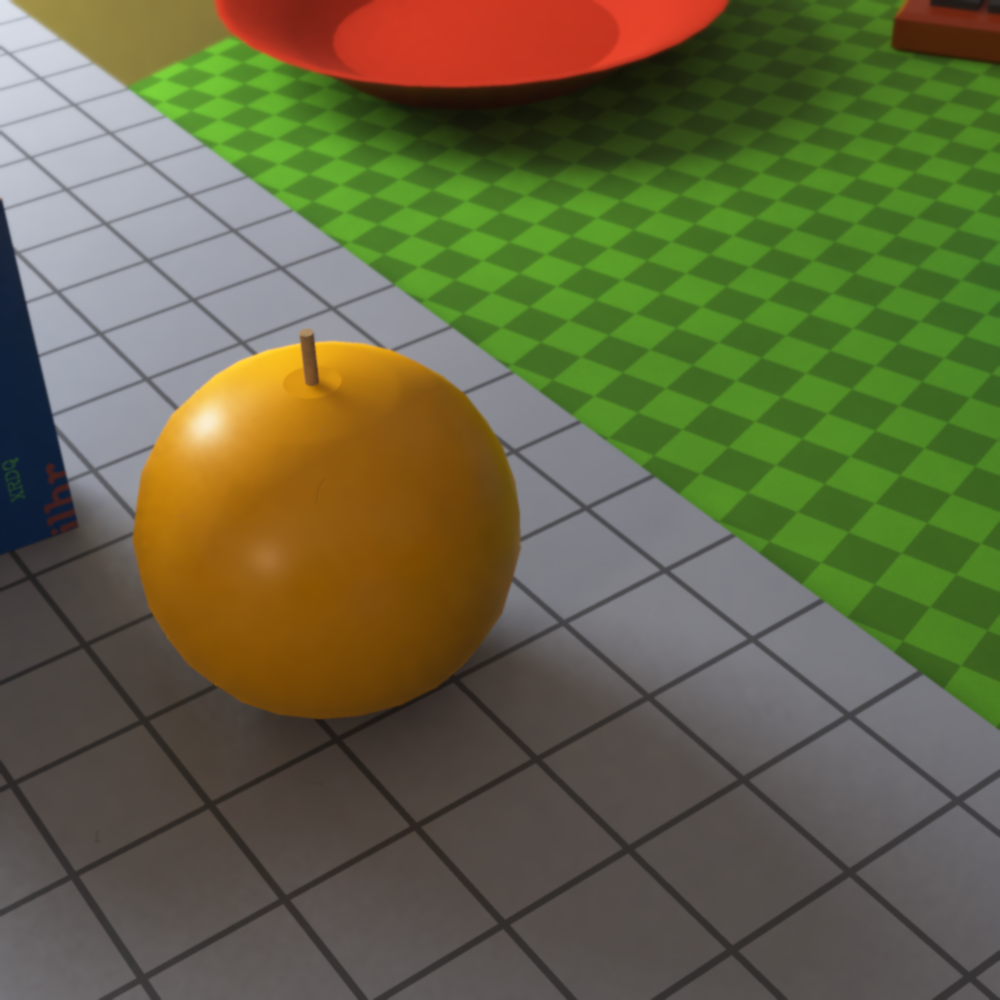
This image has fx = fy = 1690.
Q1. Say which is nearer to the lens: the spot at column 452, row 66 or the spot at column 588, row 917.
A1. The spot at column 588, row 917

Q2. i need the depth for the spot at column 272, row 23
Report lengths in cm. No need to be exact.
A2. Roughly 57 centimetres

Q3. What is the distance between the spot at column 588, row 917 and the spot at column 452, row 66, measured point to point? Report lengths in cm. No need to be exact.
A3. Roughly 35 centimetres

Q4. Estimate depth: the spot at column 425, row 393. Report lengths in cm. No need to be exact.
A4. Roughly 30 centimetres

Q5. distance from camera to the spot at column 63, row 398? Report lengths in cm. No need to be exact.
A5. Roughly 41 centimetres

